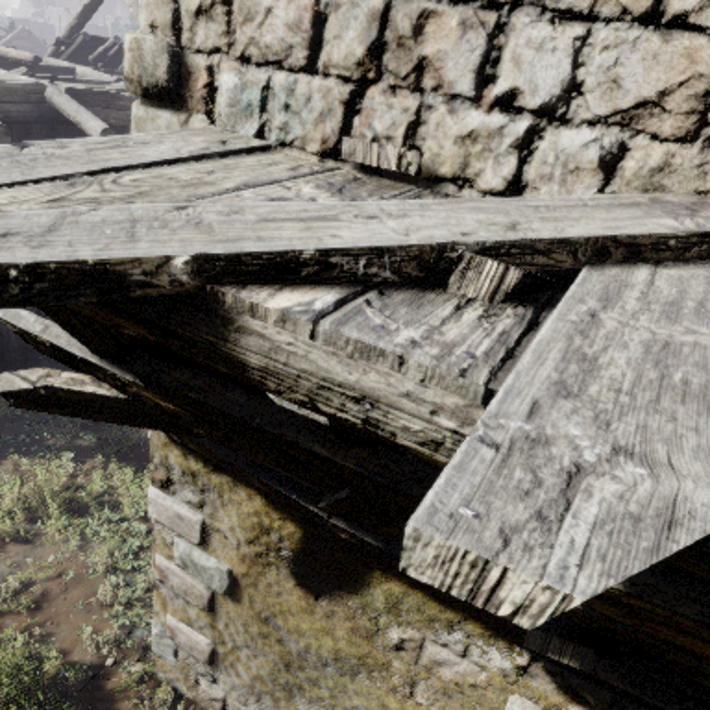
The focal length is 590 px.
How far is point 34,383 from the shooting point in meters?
3.76

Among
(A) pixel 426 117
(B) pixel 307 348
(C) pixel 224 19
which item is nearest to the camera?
(B) pixel 307 348

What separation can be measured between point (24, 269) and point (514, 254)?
1496mm

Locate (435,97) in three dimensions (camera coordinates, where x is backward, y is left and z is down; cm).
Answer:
(-322, -41, -132)

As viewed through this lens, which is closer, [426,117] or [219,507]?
[426,117]

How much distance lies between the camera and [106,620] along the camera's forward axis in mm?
7561

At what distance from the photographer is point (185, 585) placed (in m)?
5.82

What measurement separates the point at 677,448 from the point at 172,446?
4.62 meters

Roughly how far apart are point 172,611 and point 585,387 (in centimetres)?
607

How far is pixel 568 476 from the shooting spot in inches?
44.1

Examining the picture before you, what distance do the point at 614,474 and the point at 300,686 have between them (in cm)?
550

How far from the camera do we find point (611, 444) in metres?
1.23

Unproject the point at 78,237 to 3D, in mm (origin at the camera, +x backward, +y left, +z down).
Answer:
(-1676, 795, -331)

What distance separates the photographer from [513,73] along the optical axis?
3025 millimetres

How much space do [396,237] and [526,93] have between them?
1.57m

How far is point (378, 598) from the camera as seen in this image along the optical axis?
4.67 m

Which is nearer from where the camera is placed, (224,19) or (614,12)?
(614,12)

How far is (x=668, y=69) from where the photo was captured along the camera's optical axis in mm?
2756

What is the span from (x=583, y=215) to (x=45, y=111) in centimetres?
1530

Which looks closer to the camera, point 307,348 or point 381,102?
point 307,348

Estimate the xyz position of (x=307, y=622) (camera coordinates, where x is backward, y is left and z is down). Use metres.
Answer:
(-5.18, 0.44, 2.44)

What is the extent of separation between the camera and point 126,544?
8.79 metres

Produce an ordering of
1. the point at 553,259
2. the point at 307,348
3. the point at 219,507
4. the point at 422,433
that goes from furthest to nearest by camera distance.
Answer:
the point at 219,507 → the point at 553,259 → the point at 307,348 → the point at 422,433
